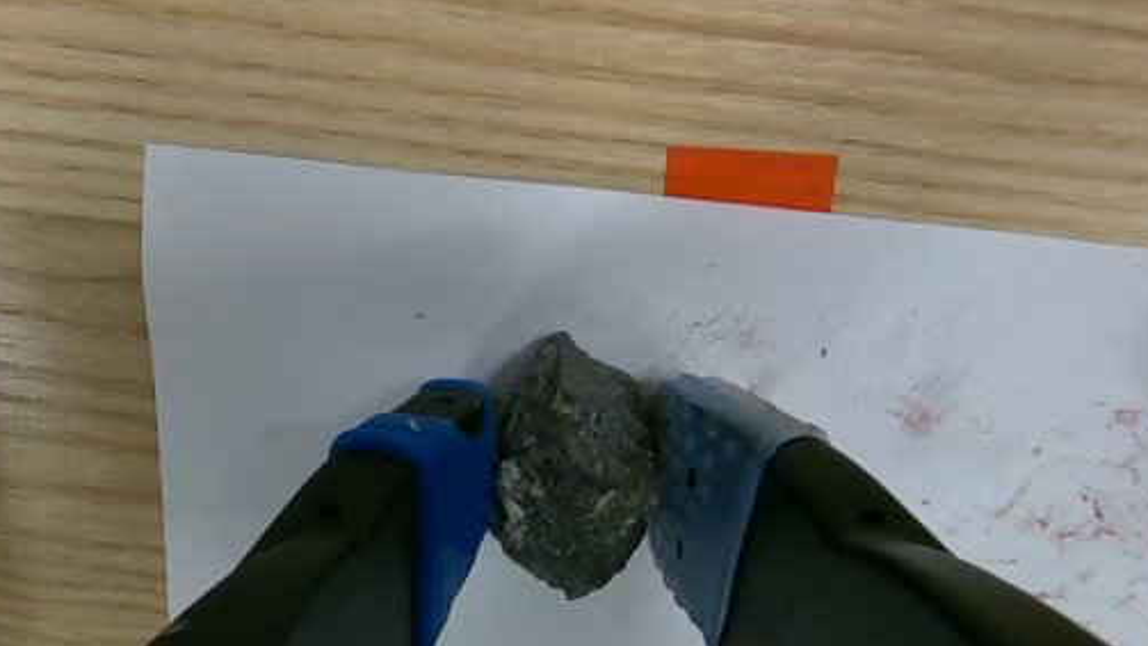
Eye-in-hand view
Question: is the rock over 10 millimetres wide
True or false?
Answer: true

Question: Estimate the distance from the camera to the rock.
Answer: 123 millimetres

